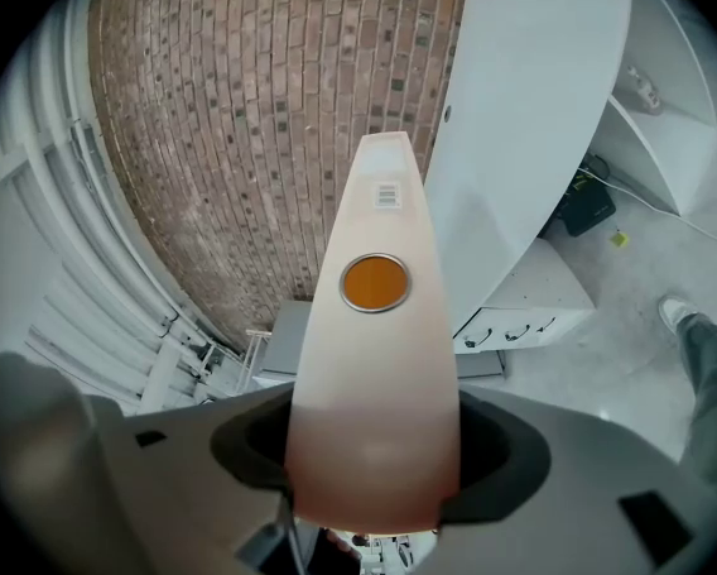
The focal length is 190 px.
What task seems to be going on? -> The gripper seems to be holding or moving a pale tapered object with a round orange spot on it.
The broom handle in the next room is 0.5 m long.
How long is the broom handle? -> The broom handle is 0.5 m long.
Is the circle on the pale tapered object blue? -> No, it's orange.
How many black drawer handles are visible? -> Three.
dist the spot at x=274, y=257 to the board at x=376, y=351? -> 114.3 cm
